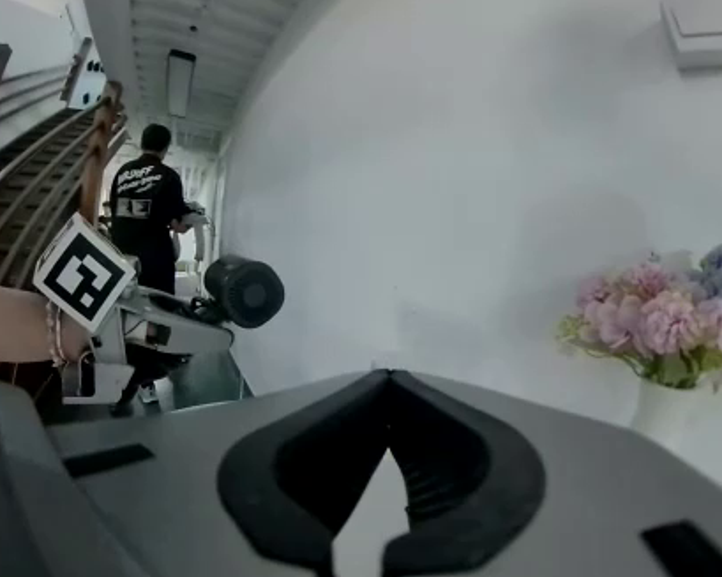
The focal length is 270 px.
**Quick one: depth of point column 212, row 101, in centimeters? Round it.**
roughly 289 cm

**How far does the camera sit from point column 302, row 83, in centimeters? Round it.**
roughly 104 cm

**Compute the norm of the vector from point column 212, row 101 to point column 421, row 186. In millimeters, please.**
roughly 4007 mm

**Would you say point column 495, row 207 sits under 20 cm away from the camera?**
no

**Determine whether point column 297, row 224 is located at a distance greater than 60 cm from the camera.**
yes

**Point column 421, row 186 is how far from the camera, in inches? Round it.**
roughly 19 in

